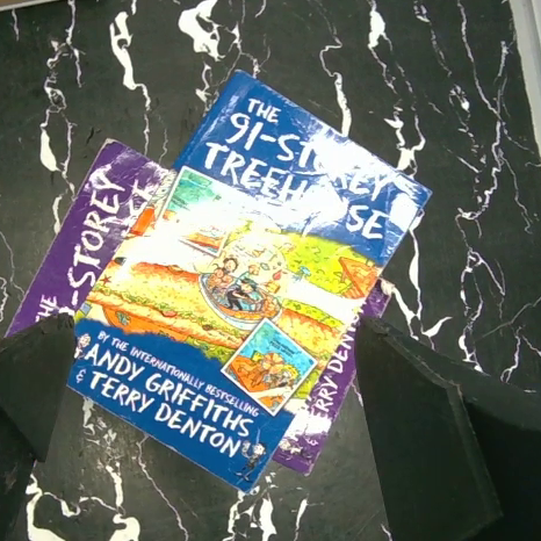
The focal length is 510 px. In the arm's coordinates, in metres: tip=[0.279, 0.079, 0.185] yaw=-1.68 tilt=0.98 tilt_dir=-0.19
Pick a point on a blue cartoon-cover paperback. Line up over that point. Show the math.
Blue cartoon-cover paperback: at (233, 286)
Spot straight below the gripper: (191, 323)
Error right in the image ≈ 0.023 m
Error up in the image ≈ 0.021 m
Image right, in the arm's axes = (cos(yaw), sin(yaw)) = (cos(-1.68), sin(-1.68)) = (-0.109, -0.994)
Image up, in the arm's axes = (-sin(yaw), cos(yaw)) = (0.994, -0.109)
Move = error right × image right + error up × image up = 0.023 × (-0.109, -0.994) + 0.021 × (0.994, -0.109) = (0.018, -0.025) m
New position = tip + move = (0.279, 0.079) + (0.018, -0.025) = (0.297, 0.054) m
Length of the move = √(0.018² + (-0.025)²) = 0.031 m
Lined up before moving (within 0.02 m)? 0.031 ≥ 0.02, so no
